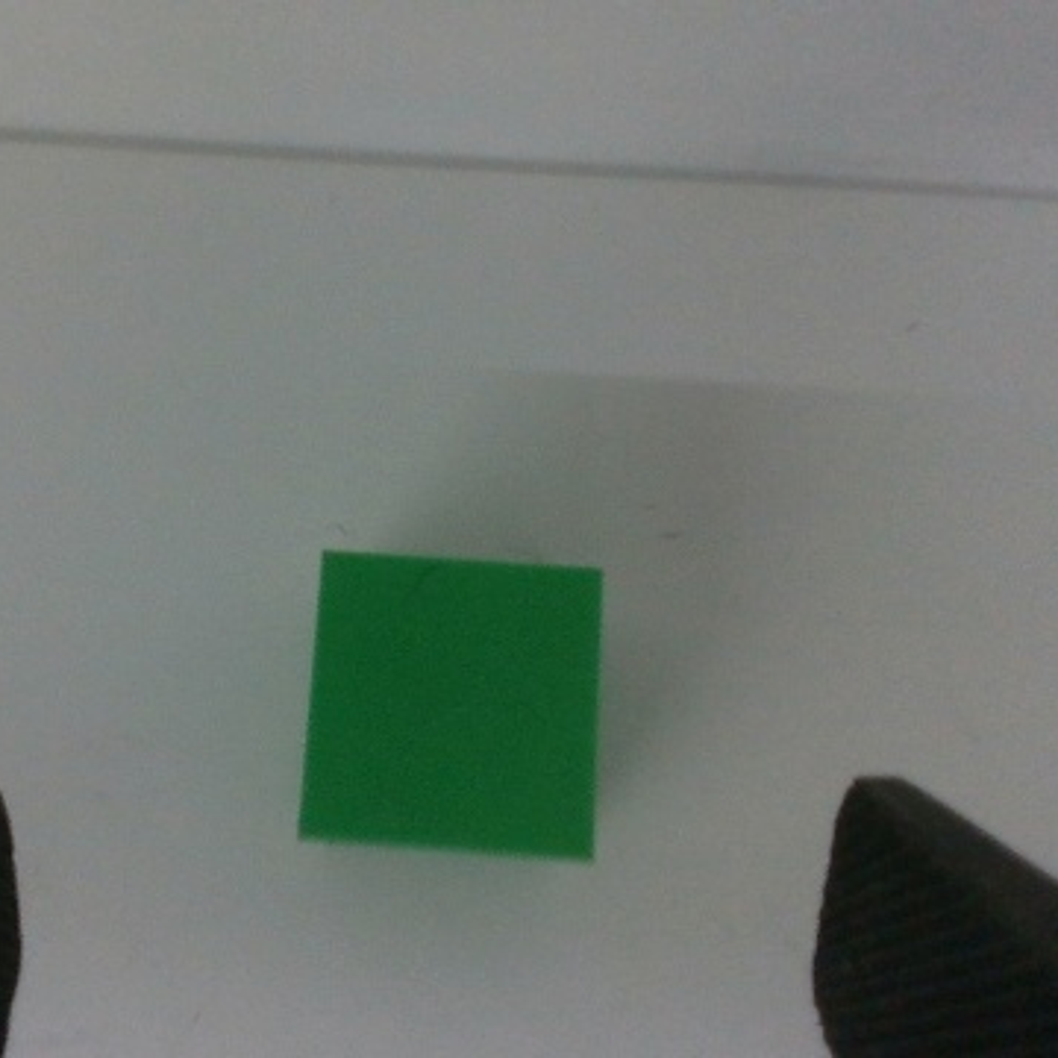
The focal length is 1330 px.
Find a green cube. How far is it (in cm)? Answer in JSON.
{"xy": [451, 739], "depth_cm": 23.4}
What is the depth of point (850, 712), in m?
0.28
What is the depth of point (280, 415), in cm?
30.1
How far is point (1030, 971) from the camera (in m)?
0.09
